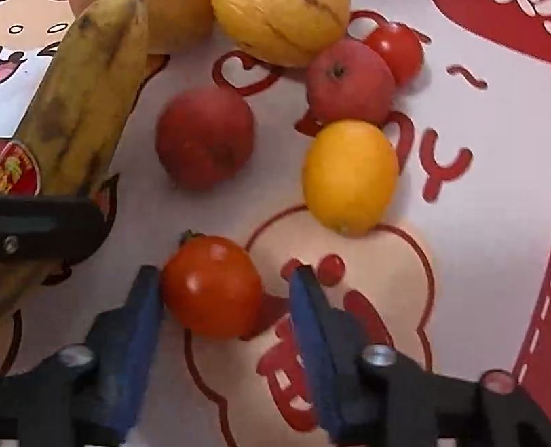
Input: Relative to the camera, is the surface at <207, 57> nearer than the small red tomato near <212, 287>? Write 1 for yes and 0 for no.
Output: 0
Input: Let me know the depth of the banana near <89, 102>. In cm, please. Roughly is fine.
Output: 11cm
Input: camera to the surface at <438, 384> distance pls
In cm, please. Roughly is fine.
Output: 8cm
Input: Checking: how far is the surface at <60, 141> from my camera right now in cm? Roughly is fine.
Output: 11cm
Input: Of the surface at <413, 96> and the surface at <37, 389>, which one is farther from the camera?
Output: the surface at <413, 96>
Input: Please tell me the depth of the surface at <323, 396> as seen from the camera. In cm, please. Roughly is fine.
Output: 8cm
